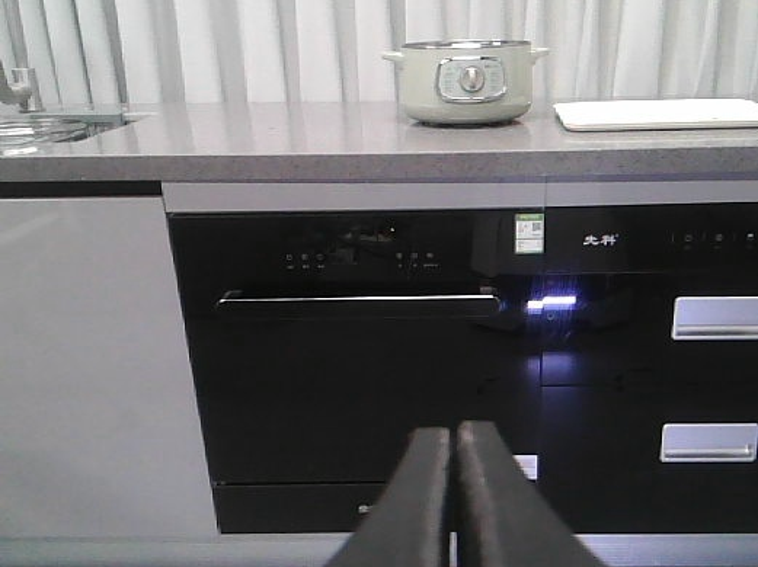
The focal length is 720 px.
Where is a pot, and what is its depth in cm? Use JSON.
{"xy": [460, 82], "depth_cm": 121.5}
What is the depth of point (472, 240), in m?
1.132
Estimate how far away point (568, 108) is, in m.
1.382
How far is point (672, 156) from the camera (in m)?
1.064
